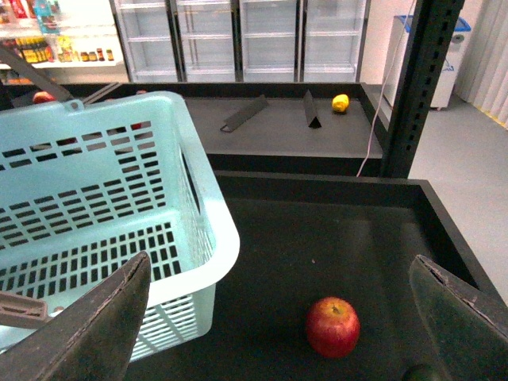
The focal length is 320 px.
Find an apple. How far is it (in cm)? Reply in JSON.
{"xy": [333, 325], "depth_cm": 45.3}
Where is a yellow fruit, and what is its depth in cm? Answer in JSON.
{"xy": [340, 102], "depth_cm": 128.1}
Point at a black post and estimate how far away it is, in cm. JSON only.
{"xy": [412, 87], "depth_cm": 66.6}
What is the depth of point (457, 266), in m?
0.56
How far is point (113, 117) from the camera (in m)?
0.38
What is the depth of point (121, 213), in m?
0.47
